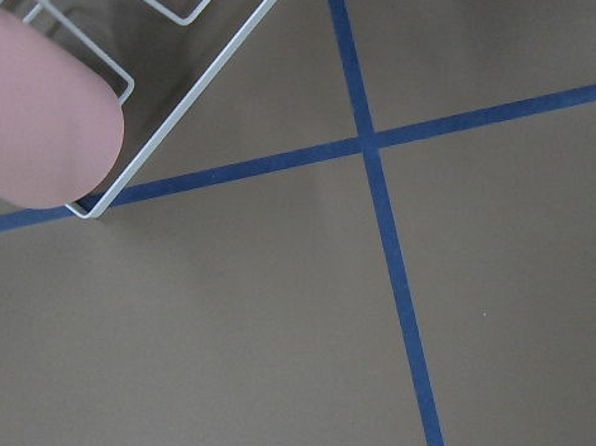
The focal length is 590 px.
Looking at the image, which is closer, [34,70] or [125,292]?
[34,70]

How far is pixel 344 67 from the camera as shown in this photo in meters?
0.346

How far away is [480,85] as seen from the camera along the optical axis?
339 mm

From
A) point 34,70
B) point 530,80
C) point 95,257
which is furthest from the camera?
point 95,257

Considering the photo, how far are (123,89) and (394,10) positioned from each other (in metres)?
0.167

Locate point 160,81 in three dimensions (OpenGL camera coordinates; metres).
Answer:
(-0.082, 0.084, -0.354)

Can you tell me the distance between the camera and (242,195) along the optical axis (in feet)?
1.153

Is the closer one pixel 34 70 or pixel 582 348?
pixel 34 70

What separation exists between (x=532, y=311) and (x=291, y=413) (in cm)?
15.4

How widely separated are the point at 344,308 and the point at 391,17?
6.86 inches

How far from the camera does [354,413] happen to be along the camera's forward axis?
13.70 inches

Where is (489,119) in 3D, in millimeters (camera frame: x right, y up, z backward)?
(112, 61, -339)

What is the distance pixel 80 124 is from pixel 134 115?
90 millimetres

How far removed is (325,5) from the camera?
13.61 inches

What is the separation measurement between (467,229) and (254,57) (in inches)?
6.35

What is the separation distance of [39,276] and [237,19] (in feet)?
0.635

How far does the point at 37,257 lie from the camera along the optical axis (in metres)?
0.362

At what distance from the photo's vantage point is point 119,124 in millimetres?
295

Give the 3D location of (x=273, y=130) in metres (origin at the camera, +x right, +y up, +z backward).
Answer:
(-0.014, 0.055, -0.349)

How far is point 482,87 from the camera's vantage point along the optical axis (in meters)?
0.339

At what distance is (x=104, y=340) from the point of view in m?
0.359

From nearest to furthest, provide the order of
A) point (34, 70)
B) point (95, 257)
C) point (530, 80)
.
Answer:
point (34, 70), point (530, 80), point (95, 257)

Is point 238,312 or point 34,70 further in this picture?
point 238,312
